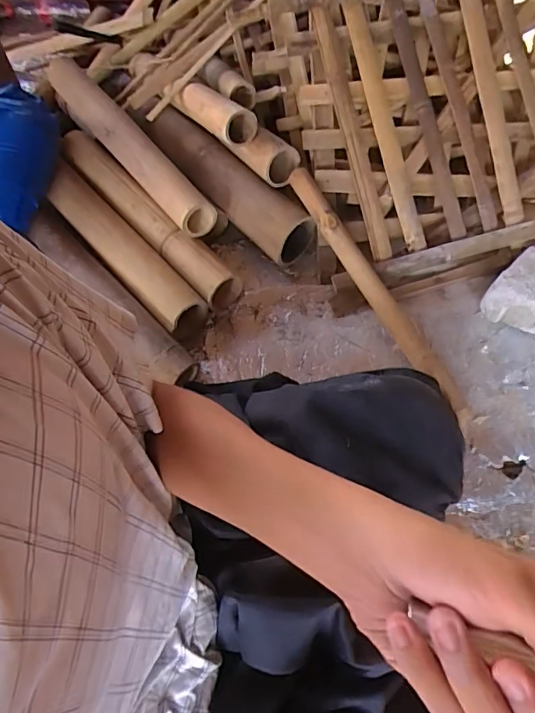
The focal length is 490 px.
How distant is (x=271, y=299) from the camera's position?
0.909 metres

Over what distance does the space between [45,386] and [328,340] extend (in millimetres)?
642

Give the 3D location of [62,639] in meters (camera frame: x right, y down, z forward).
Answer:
(-0.098, 0.136, 0.236)

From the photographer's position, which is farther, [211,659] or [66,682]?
[211,659]

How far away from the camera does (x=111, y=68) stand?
104.3 centimetres

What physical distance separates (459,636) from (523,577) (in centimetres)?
3.9

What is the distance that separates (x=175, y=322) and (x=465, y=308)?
51.3 cm

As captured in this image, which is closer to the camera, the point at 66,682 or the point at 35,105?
the point at 66,682

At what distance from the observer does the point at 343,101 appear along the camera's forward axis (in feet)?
2.931

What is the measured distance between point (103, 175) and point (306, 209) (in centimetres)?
40.3

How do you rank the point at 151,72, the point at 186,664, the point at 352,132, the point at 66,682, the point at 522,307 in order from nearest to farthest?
the point at 66,682 → the point at 186,664 → the point at 522,307 → the point at 352,132 → the point at 151,72

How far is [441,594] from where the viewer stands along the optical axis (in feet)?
0.753

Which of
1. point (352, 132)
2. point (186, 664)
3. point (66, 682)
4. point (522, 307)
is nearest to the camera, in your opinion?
point (66, 682)

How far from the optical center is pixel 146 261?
0.875 m

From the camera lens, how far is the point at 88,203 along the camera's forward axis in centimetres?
92.1

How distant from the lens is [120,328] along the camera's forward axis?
0.427 meters

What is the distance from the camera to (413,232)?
878 mm

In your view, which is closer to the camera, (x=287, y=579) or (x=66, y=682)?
(x=66, y=682)

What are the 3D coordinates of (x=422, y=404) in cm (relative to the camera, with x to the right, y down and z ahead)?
(20.3, 6.3, 64.5)

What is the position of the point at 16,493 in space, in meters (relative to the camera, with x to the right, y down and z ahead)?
(-0.112, 0.061, 0.219)

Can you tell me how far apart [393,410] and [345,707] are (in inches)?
12.97

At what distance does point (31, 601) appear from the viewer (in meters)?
0.214

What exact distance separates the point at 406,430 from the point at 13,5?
1.421 m
